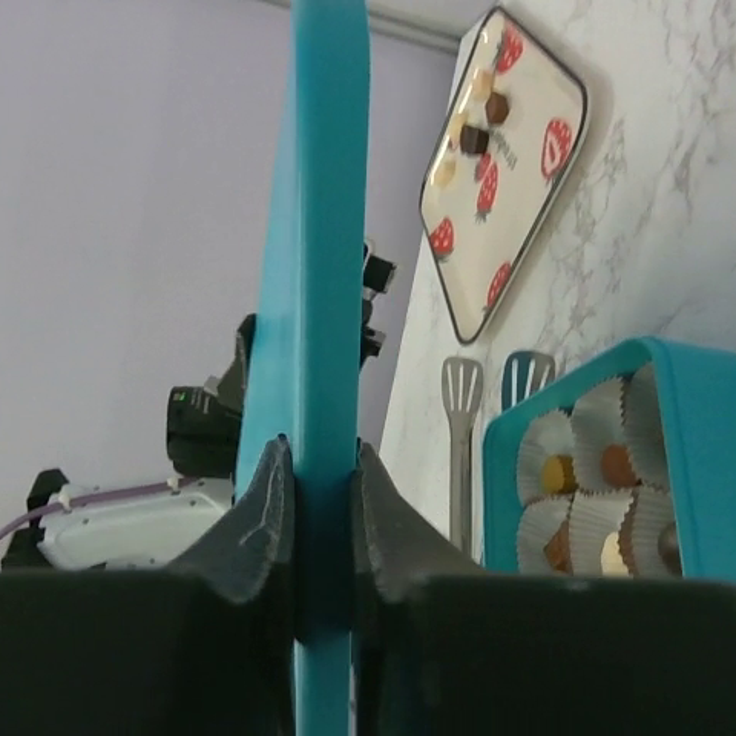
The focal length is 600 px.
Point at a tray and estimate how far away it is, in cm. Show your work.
Pixel: (486, 200)
Edges: (446, 296), (545, 49)
Span in pixels = sqrt((545 - 446)^2 + (296 - 49)^2) = 266 px
True span: about 26.4 cm
Depth = focal length * true span / span in pixels = 600 * 26.4 / 266 = 59.5 cm
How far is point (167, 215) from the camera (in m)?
0.857
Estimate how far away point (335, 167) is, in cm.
9.8
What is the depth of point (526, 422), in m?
0.439
